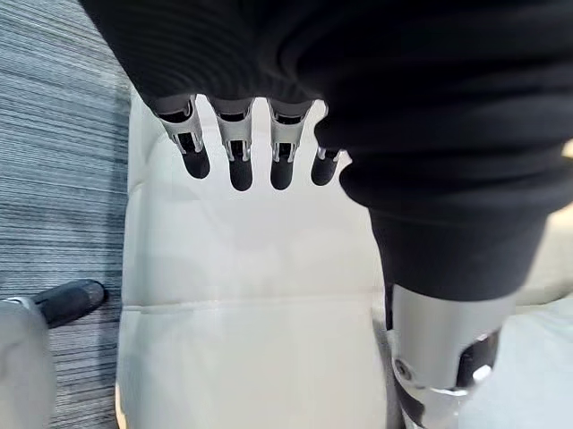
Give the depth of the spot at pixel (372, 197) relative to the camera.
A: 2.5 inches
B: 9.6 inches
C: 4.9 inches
A
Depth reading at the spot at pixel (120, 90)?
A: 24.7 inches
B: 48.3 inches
A
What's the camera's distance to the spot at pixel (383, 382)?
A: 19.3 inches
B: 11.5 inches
B
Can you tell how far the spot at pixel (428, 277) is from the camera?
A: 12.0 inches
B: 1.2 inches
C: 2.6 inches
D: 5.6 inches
C
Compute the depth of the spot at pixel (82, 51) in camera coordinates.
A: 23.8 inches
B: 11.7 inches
A
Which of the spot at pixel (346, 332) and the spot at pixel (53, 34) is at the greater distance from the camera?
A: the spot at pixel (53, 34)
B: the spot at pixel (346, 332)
A
